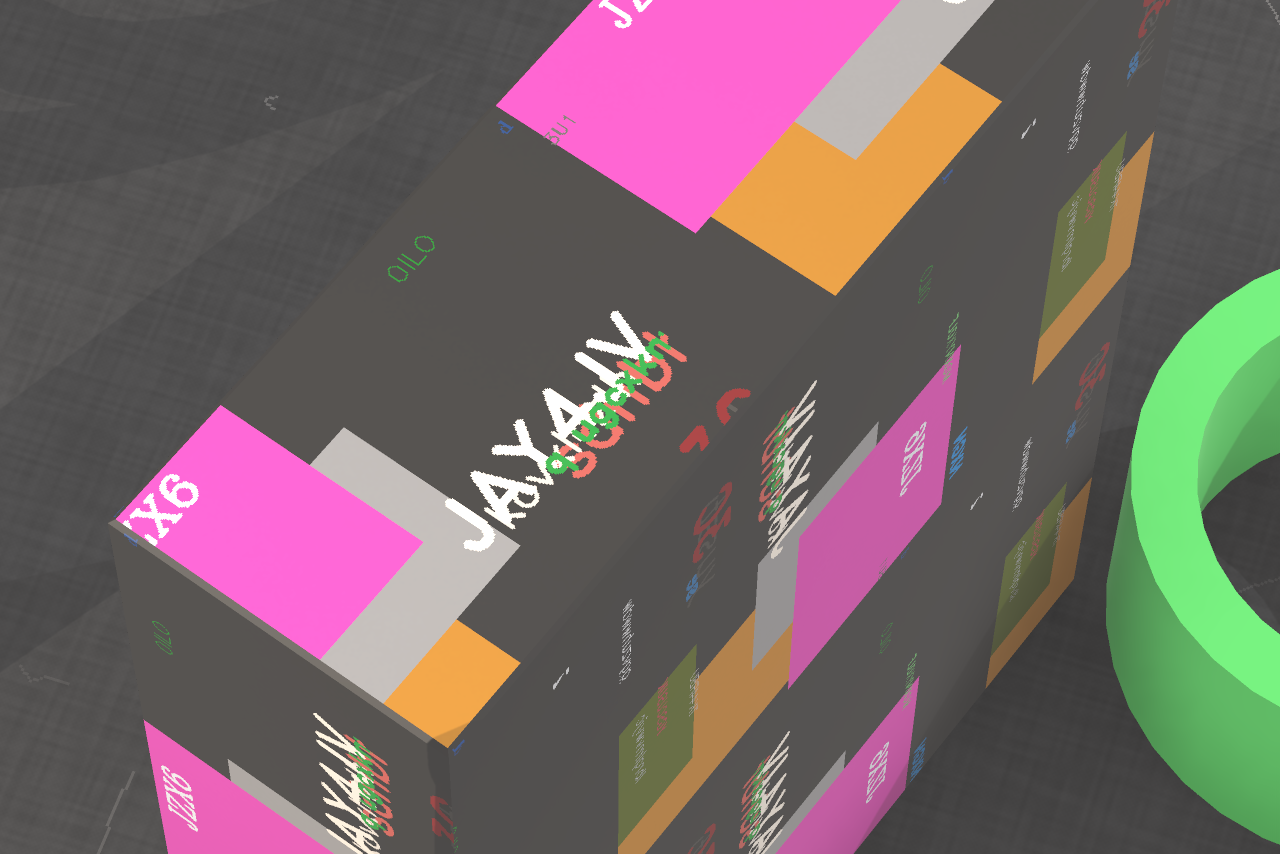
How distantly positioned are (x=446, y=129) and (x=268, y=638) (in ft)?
1.00

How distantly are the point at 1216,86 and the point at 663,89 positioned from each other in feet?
0.92

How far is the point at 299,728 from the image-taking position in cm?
65.6

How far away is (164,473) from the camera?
64.7 centimetres

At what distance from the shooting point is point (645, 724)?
2.286ft

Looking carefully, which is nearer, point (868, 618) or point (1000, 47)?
point (1000, 47)

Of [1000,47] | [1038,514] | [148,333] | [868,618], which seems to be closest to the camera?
[1000,47]

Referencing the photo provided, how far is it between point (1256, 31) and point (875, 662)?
206 millimetres

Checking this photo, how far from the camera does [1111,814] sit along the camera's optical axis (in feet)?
2.82

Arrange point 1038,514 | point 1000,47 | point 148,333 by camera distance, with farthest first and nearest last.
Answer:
point 148,333 > point 1038,514 > point 1000,47

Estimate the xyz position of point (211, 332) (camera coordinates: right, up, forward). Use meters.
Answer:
(-0.080, 0.018, 0.907)

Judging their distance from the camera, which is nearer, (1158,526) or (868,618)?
(868,618)

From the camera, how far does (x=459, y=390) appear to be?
2.146ft

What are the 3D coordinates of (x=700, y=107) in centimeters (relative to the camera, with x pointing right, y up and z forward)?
(0.8, 4.4, 67.7)

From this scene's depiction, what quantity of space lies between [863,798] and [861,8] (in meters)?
0.20

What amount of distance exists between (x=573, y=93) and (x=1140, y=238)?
0.862 ft

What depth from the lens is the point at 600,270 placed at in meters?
0.66

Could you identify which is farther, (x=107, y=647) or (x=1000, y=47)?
(x=107, y=647)

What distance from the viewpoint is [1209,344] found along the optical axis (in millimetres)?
852

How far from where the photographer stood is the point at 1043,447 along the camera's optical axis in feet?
2.65

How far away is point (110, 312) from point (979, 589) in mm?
184

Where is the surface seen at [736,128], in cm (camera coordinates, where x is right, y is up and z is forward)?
(1.3, 4.1, 67.5)

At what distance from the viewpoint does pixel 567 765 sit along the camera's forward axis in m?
0.68
